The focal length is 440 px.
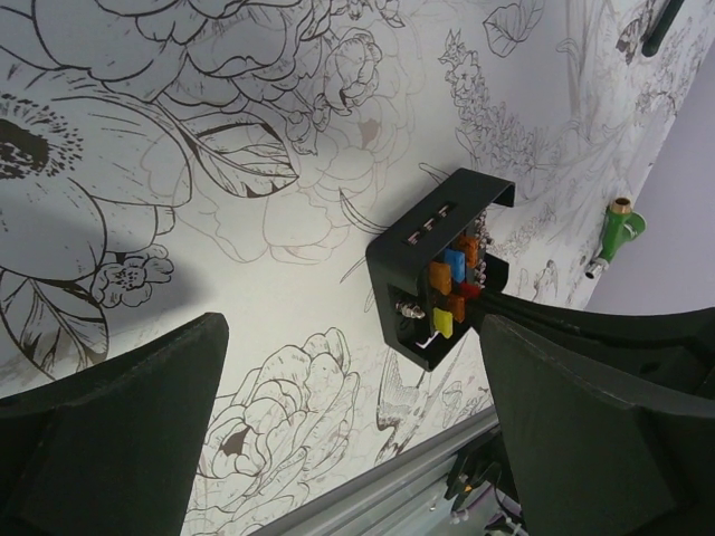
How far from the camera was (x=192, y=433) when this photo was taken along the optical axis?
0.120 meters

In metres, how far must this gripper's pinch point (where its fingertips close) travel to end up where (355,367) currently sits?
0.116

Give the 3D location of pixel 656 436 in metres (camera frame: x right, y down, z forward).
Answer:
(0.043, 0.024, 0.063)

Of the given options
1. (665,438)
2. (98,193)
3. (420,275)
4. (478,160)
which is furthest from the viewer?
(478,160)

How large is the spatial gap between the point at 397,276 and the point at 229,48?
12.0 cm

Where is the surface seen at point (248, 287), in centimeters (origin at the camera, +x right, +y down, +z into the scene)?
(-4.3, 0.7, 17.3)

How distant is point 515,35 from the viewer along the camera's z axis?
242 millimetres

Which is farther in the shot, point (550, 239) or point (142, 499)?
point (550, 239)

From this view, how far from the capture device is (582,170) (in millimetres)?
425

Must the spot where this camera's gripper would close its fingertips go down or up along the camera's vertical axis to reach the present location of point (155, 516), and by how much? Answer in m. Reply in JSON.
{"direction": "down", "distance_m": 0.038}

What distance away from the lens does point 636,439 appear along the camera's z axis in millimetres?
67

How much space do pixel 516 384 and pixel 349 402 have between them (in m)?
0.167

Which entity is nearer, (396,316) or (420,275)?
(420,275)

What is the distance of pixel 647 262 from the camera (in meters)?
0.699

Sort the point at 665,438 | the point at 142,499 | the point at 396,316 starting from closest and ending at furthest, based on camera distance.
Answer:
the point at 665,438
the point at 142,499
the point at 396,316

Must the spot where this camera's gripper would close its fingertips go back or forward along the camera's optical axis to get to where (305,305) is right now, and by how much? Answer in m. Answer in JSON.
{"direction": "forward", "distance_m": 0.053}

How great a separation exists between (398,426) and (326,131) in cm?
24.8

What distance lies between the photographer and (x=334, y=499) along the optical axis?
321 millimetres

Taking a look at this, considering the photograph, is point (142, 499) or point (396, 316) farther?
point (396, 316)

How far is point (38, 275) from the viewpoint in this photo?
0.117m

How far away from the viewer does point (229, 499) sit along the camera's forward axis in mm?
219

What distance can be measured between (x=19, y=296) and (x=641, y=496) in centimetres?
14.6

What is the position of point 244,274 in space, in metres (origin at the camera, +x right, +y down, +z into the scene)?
(-0.044, 0.002, 0.169)

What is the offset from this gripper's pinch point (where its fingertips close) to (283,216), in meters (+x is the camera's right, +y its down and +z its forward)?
(-0.023, -0.039, 0.022)

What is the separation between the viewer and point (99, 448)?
0.252 ft

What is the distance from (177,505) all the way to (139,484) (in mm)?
24

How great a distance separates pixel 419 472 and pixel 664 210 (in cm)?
58.3
